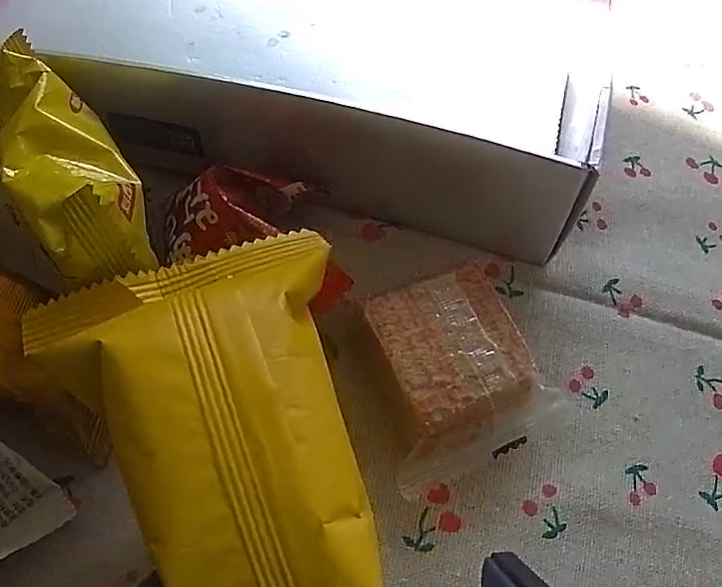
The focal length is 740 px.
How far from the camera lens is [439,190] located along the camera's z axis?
20.8 centimetres

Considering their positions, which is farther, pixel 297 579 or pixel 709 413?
pixel 709 413

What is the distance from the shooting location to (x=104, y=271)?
168 millimetres

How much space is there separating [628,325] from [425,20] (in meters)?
0.144

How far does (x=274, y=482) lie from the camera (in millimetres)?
116

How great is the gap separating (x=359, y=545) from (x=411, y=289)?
0.089 m

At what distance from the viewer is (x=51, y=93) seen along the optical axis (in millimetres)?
186

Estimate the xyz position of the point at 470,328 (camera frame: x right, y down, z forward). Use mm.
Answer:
(28, 9, 186)

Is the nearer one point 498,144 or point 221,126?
point 498,144

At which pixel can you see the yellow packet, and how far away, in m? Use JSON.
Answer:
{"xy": [251, 476], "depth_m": 0.116}

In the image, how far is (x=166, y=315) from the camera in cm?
13.1

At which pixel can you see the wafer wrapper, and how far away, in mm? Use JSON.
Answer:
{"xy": [450, 366], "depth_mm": 180}

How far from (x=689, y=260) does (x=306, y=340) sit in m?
0.155

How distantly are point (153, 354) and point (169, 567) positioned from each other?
37mm

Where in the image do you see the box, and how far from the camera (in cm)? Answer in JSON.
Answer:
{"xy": [251, 137], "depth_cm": 20.9}

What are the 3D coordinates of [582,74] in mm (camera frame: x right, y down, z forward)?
(76, -77, 241)

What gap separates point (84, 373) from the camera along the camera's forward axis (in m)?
0.133

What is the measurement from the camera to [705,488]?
189 mm

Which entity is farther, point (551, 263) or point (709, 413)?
point (551, 263)

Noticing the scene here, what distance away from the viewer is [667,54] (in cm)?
28.9
